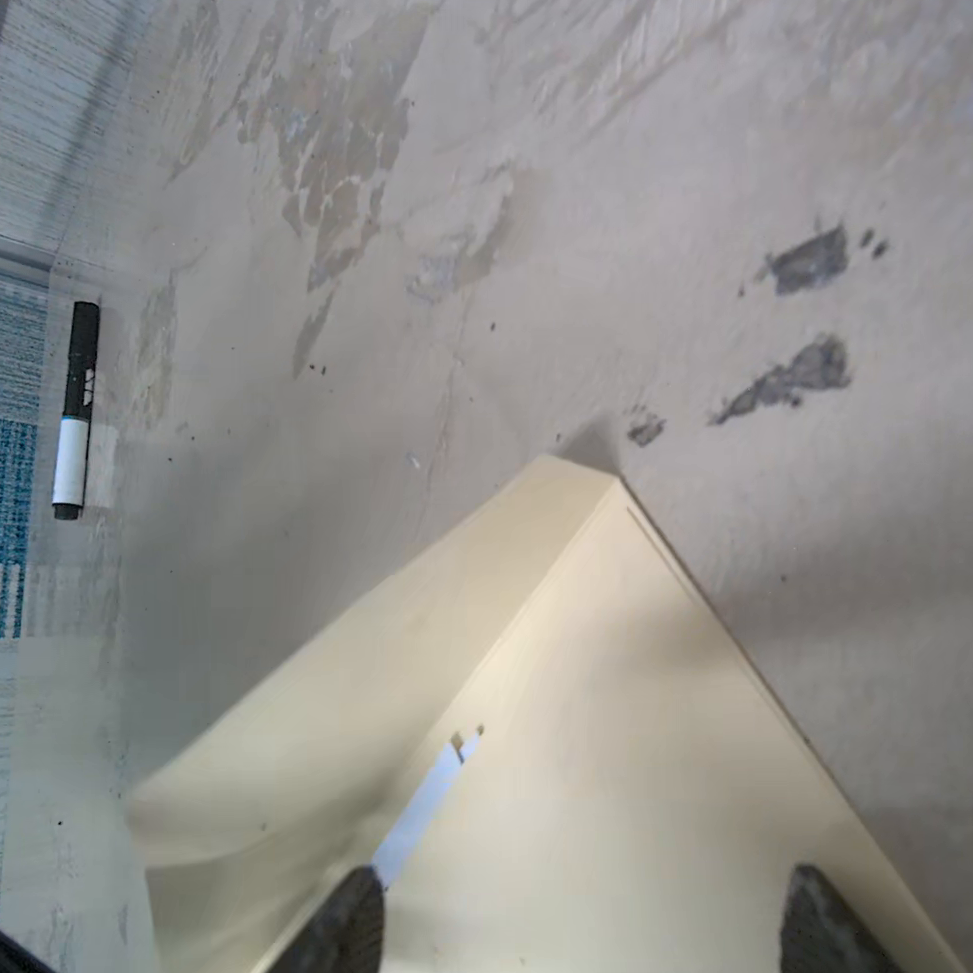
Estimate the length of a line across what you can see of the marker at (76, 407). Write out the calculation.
Real size ≈ 14.8 cm
Edge pixels: (66, 519), (86, 302)
Size in pixels = √((86 - 66)² + (519 - 302)²) = 218 px
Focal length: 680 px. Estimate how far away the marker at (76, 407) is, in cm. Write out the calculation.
Distance from the camera = focal length × real size / size in pixels = 680 × 14.8 / 218 = 46.2 cm
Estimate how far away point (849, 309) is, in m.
0.104
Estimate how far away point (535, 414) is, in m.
0.152
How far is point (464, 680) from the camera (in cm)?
16.0
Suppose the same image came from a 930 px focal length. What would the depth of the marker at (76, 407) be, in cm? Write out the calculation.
Distance from the camera = focal length × real size / size in pixels = 930 × 14.8 / 218 = 63.1 cm
